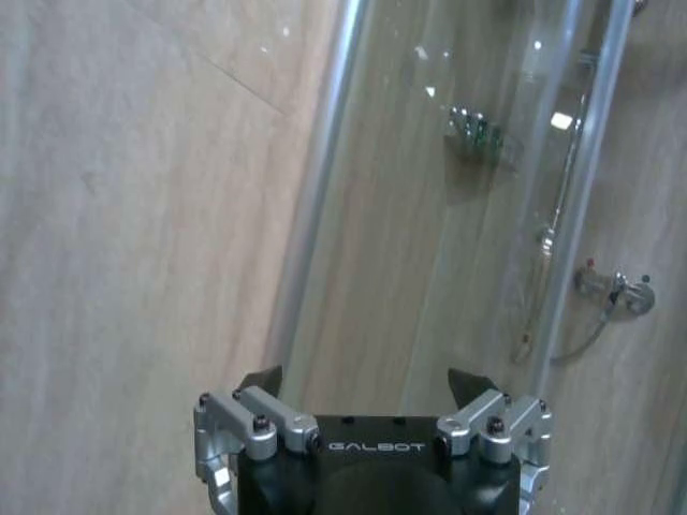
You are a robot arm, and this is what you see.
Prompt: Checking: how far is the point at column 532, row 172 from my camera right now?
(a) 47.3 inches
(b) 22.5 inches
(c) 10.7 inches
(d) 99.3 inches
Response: (a)

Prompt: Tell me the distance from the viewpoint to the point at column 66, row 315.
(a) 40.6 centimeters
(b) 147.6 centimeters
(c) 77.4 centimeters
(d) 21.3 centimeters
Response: (a)

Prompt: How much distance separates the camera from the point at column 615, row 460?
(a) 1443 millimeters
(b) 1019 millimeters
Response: (b)

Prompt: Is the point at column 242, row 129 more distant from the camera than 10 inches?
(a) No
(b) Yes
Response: (b)

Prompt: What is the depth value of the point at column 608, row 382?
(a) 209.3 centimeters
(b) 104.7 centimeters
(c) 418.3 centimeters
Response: (b)

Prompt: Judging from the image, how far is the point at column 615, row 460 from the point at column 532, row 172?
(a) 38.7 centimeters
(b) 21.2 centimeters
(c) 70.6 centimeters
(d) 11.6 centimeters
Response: (c)

